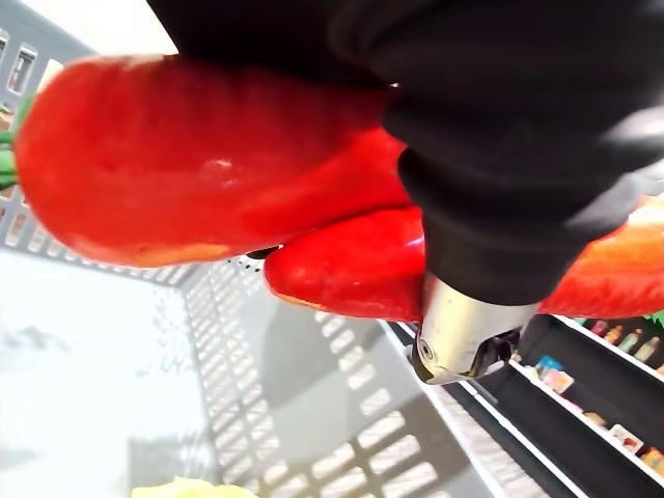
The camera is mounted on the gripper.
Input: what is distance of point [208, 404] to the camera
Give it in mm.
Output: 268 mm
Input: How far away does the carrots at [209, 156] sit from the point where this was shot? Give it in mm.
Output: 61 mm
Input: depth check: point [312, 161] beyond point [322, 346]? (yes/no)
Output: no
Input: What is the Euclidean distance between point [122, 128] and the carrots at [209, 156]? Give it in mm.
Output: 15 mm
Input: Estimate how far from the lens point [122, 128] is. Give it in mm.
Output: 58 mm
